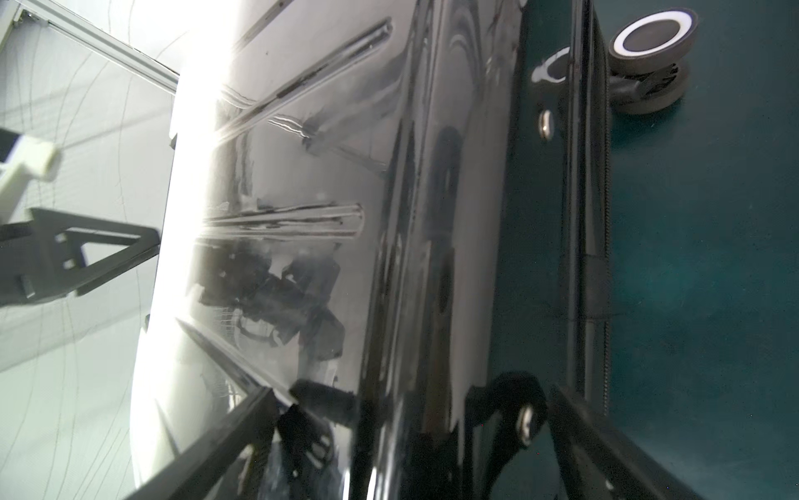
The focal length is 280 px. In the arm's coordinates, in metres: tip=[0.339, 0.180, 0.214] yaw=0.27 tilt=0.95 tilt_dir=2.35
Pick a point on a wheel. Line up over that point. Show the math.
Wheel: at (667, 82)
Spot straight below the gripper: (401, 408)
Error right in the image ≈ 0.141 m
Error up in the image ≈ 0.215 m
Image right, in the arm's axes = (cos(yaw), sin(yaw)) = (cos(0.27), sin(0.27)) = (0.964, 0.267)
Image up, in the arm's axes = (-sin(yaw), cos(yaw)) = (-0.267, 0.964)
Move = error right * image right + error up * image up = 0.141 * (0.964, 0.267) + 0.215 * (-0.267, 0.964) = (0.079, 0.245) m
New position = tip + move = (0.339, 0.180) + (0.079, 0.245) = (0.418, 0.425) m
Distance to move = sqrt(0.079^2 + 0.245^2) = 0.257 m
Lined up before the move (within 0.02 m)? 0.257 >= 0.02, so no
